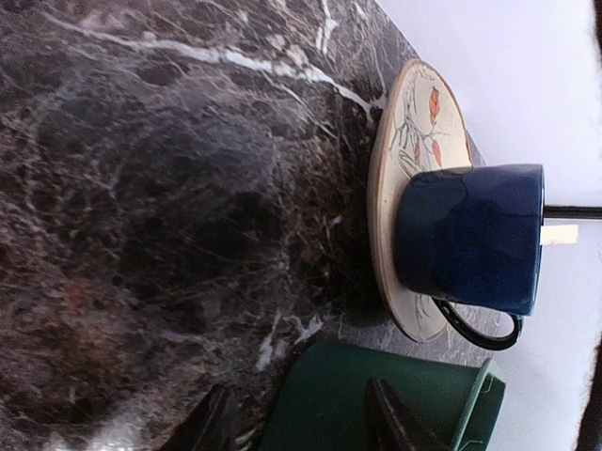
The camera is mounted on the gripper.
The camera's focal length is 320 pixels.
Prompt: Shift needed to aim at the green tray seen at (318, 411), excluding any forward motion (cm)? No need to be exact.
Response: Right: 1 cm; down: 3 cm

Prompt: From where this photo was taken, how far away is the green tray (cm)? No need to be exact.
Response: Approx. 12 cm

